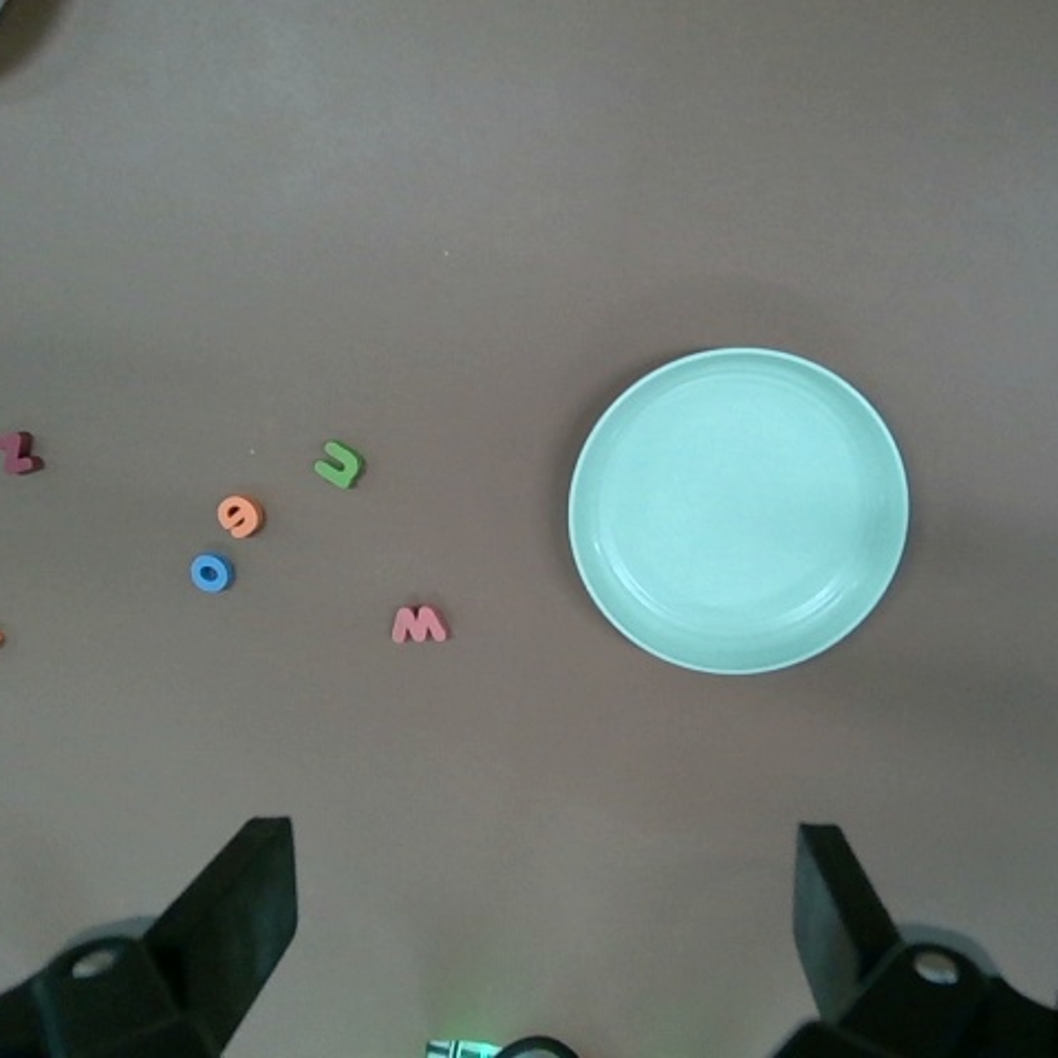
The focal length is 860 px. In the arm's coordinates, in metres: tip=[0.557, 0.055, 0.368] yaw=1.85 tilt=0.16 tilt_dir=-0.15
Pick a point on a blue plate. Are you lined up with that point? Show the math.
Blue plate: at (739, 490)
Where the gripper would land: (625, 476)
Error right in the image: about 0.069 m
Error up in the image: about -0.009 m
Image right, in the arm's axes = (cos(yaw), sin(yaw)) = (cos(1.85), sin(1.85)) = (-0.276, 0.961)
Image up, in the arm's axes = (-sin(yaw), cos(yaw)) = (-0.961, -0.276)
Move = error right * image right + error up * image up = 0.069 * (-0.276, 0.961) + (-0.009) * (-0.961, -0.276) = (-0.010, 0.069) m
Goal = tip + move = (0.557, 0.055) + (-0.010, 0.069) = (0.547, 0.124) m
Distance to move = sqrt((-0.010)^2 + 0.069^2) = 0.070 m
Lined up (within 0.02 m)? 0.070 >= 0.02, so no
